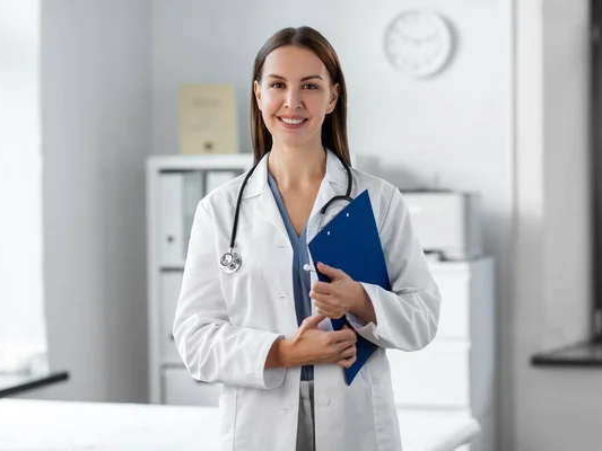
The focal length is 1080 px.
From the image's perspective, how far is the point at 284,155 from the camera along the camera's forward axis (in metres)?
1.58

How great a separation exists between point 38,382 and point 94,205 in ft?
3.22

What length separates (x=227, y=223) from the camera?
156 cm

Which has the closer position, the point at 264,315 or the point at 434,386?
the point at 264,315

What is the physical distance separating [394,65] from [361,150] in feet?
1.34

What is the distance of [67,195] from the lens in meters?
4.36

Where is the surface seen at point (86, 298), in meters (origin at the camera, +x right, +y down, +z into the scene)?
(-0.91, 0.31, 4.54)

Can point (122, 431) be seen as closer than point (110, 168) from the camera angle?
Yes

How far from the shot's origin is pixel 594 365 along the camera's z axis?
4493mm

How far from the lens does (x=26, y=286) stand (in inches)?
162

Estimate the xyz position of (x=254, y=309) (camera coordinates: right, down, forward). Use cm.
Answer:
(-7, 12, 152)

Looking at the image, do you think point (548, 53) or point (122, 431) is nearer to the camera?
point (122, 431)

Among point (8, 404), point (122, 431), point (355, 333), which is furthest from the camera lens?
point (8, 404)

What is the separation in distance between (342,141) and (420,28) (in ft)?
10.9

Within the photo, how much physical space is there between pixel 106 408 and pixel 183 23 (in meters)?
2.83

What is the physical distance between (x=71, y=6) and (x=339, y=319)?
322 cm

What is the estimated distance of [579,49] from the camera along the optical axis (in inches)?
189

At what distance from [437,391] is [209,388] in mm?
1007

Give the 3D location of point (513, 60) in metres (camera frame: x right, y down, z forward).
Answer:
(0.92, -0.72, 4.70)

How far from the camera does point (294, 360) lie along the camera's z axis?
4.81 feet

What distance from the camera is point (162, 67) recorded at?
5.20m

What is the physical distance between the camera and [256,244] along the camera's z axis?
1529 mm

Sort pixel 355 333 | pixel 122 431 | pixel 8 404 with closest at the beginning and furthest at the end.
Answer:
pixel 355 333, pixel 122 431, pixel 8 404
